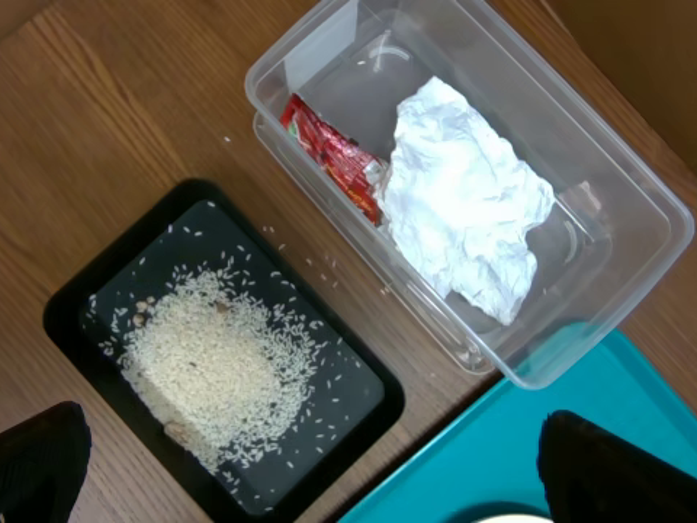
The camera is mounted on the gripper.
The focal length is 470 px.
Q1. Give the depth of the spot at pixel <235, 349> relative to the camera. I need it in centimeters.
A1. Around 42.0 cm.

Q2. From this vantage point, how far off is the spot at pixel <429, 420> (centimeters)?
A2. Around 43.3 cm.

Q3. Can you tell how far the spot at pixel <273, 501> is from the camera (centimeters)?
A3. Around 41.1 cm.

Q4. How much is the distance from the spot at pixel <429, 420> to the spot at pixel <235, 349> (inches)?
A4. Around 7.3 in.

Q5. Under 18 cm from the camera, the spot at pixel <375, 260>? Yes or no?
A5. No.

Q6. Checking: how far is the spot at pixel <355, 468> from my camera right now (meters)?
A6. Around 0.421 m.

